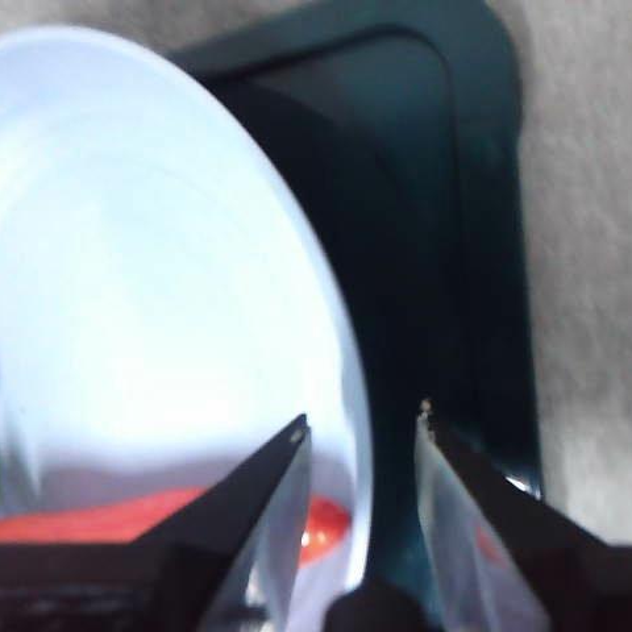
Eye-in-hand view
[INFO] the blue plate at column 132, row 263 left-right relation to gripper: left
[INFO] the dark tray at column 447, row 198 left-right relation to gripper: right
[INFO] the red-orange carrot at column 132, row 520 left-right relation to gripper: left
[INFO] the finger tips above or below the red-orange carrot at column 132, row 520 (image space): above
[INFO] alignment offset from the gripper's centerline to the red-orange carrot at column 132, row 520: left: 61 mm; down: 34 mm
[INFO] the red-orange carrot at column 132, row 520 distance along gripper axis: 21 mm
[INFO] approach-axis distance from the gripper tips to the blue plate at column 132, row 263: 64 mm
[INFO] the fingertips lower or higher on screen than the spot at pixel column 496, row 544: higher
